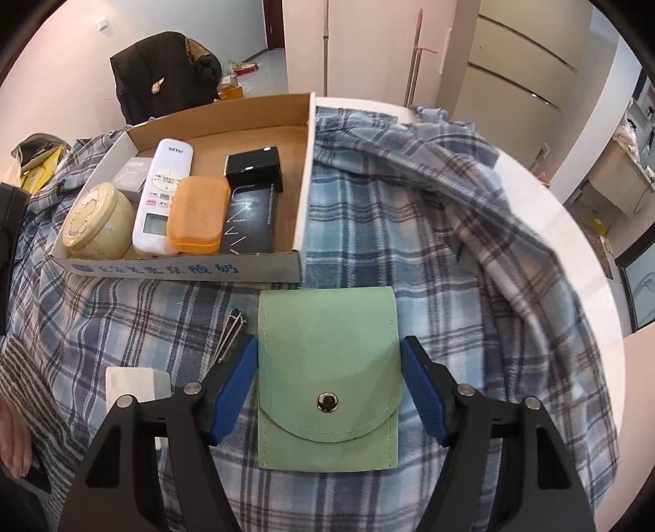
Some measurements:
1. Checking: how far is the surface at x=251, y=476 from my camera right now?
I'd say 4.0 inches.
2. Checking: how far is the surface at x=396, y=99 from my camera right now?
I'd say 48.5 inches.
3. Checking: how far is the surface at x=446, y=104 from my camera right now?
I'd say 37.1 inches.
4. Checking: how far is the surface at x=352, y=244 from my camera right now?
I'd say 6.7 inches.
